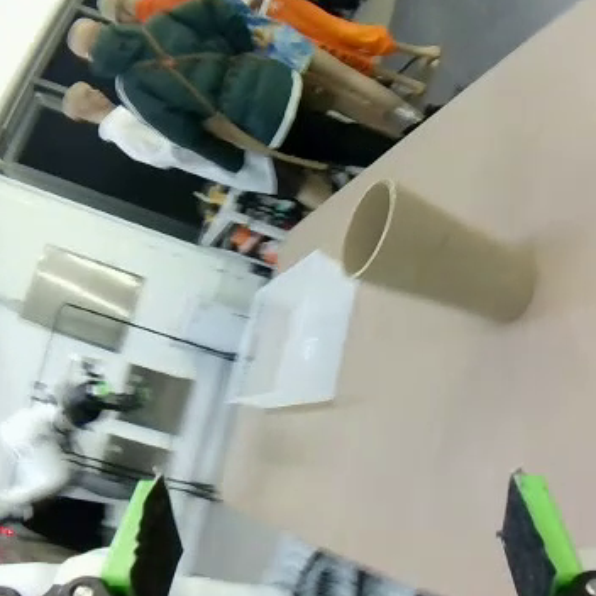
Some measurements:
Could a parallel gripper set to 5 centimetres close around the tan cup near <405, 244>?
no
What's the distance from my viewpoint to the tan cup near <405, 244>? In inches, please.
Close to 18.3 inches.
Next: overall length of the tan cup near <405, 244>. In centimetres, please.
About 17.0 centimetres.
